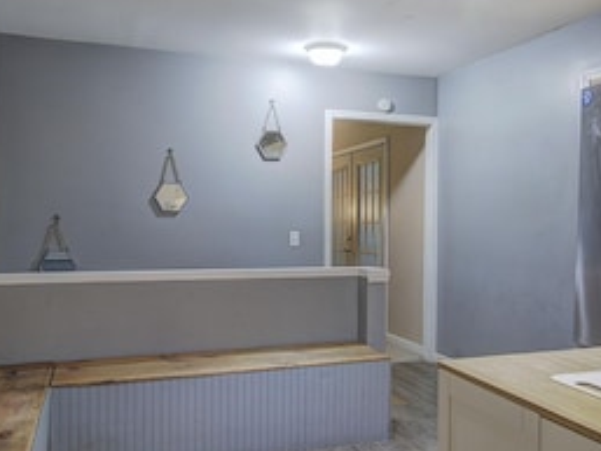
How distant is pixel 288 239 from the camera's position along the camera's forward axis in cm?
518

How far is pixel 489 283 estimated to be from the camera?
4589 millimetres

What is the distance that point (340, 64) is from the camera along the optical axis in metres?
5.12

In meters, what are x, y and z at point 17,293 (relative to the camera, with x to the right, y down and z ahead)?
(-1.41, 0.34, 3.36)

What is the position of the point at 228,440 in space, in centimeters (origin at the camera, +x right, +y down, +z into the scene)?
(-36, 109, 331)

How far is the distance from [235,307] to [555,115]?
230 centimetres

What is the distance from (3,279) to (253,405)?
54.9 inches

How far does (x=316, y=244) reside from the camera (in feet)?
17.2

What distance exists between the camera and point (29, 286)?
3.37 meters

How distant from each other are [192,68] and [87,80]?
0.75 metres

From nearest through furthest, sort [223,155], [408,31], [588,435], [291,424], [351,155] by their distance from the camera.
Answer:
[588,435]
[291,424]
[408,31]
[223,155]
[351,155]

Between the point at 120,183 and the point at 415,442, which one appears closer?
the point at 415,442

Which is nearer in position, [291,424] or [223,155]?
[291,424]

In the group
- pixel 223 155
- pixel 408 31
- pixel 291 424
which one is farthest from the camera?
pixel 223 155

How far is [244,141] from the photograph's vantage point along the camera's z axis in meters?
5.03

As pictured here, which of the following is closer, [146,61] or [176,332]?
[176,332]

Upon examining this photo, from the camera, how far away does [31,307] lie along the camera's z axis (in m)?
3.39

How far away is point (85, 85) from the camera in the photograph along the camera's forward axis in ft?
15.4

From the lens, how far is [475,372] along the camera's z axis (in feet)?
4.57

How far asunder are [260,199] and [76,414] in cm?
240

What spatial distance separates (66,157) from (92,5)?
121 cm

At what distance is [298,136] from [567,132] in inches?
82.6

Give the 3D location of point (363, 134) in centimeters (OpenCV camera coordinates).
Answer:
(69, -96, 677)
